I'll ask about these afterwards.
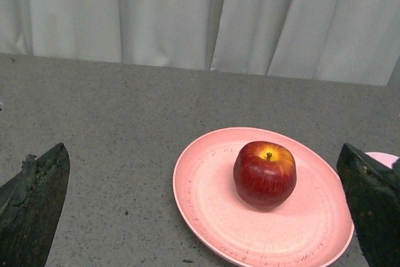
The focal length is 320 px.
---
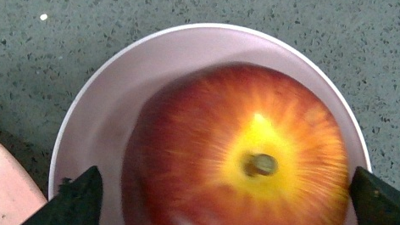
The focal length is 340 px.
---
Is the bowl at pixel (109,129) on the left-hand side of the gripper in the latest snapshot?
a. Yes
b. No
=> a
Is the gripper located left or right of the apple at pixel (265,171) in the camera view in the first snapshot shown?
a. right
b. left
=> b
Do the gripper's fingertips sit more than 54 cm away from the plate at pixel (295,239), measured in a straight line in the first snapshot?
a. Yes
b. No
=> b
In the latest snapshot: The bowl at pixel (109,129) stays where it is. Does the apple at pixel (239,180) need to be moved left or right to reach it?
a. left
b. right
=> a
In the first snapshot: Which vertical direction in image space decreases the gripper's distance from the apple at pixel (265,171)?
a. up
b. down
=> b
